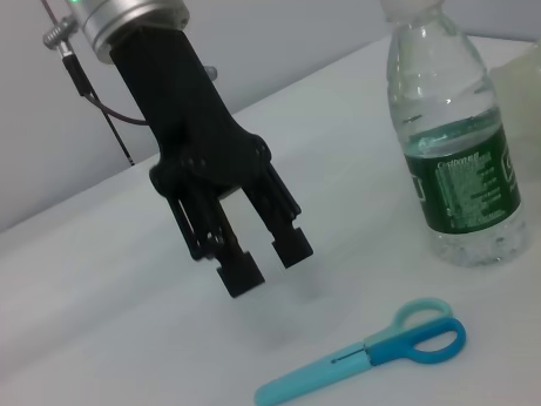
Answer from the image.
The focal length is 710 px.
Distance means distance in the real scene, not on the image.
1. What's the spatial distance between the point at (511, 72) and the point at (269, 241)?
234 millimetres.
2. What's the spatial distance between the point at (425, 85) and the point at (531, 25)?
404 millimetres.
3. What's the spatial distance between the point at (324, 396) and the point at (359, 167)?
285 millimetres.
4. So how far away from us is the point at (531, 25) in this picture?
731 millimetres.
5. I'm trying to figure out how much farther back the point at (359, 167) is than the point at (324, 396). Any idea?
243 millimetres.
